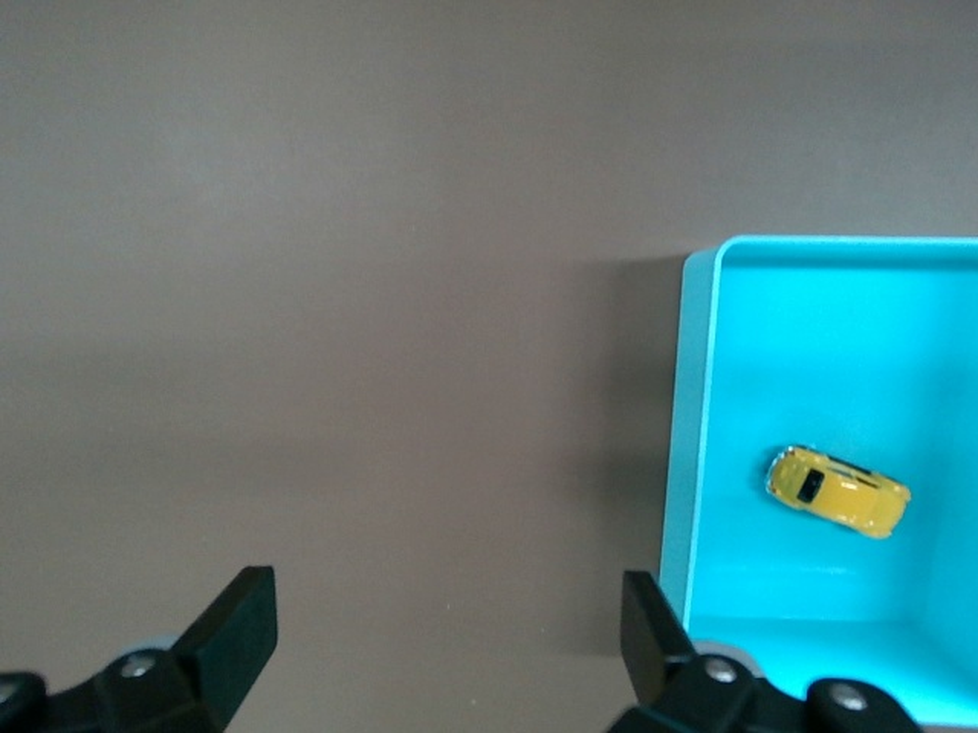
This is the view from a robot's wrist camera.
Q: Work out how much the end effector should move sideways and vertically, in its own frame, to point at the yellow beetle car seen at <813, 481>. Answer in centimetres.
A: 25.2 cm to the right, 5.6 cm down.
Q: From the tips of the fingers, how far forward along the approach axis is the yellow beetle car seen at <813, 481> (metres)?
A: 0.267 m.
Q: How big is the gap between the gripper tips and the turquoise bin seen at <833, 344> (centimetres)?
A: 39.8 cm.
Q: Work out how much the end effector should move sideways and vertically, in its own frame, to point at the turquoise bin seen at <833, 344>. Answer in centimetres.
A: 27.2 cm to the right, 4.5 cm up.
